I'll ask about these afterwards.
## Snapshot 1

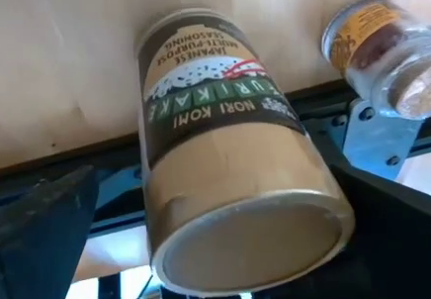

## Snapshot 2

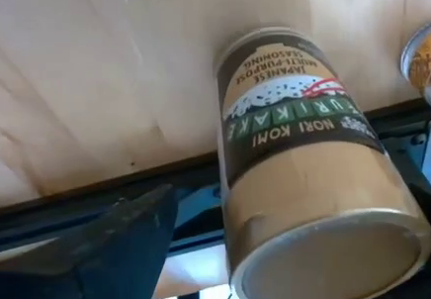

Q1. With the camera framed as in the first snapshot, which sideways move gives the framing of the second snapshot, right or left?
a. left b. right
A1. a

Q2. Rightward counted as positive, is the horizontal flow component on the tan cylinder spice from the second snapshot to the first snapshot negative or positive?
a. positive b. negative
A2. b

